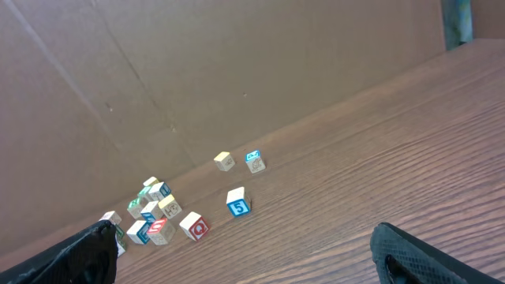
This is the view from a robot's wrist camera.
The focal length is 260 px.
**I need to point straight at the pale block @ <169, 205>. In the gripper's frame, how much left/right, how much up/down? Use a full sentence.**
In the gripper's frame, pointing the fingers straight at the pale block @ <169, 205> calls for a shift of 15.7 centimeters left and 24.4 centimeters down.

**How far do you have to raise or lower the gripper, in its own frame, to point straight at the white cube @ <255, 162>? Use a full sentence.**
The up/down offset of the white cube @ <255, 162> from the tool axis, in gripper coordinates, is 17.2 centimeters down.

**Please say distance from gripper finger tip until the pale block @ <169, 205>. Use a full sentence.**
The gap from the gripper tips to the pale block @ <169, 205> is around 43.1 centimeters.

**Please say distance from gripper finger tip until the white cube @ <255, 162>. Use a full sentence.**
The gap from the gripper tips to the white cube @ <255, 162> is around 39.6 centimeters.

